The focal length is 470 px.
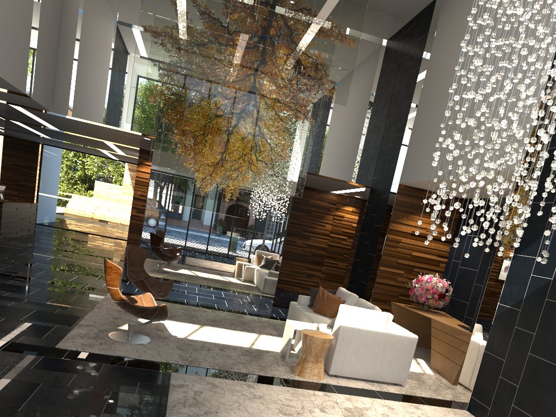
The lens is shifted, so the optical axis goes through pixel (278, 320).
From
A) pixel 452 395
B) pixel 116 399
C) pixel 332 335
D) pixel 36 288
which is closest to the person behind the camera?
pixel 116 399

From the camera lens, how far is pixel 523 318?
15.9 feet

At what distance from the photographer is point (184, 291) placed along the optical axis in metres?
9.44

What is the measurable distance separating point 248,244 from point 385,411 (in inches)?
215

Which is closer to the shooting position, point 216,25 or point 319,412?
point 319,412

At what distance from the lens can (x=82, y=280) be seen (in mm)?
8457

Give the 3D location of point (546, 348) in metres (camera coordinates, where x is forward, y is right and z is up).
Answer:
(4.47, 2.57, -0.26)

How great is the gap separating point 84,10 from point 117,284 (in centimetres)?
589

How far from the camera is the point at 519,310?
193 inches

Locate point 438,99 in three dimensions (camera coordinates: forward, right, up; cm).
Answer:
(735, 253, 349)

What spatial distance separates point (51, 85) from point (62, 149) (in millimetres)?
9510

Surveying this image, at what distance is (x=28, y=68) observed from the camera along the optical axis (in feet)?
22.8

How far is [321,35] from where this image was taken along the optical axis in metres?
7.94

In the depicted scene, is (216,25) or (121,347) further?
(216,25)

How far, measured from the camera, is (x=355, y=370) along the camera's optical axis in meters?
5.73

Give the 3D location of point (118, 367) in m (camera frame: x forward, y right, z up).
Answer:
(4.62, -1.57, -0.46)

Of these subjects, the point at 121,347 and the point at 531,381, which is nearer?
the point at 531,381

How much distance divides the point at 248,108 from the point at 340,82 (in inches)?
66.2

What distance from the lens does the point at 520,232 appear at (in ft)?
11.4

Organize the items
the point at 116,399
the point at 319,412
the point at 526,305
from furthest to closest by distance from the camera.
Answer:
the point at 526,305
the point at 319,412
the point at 116,399

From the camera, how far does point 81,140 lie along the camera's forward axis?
12314 millimetres

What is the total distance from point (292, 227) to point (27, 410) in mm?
9810

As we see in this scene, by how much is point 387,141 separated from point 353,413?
645cm
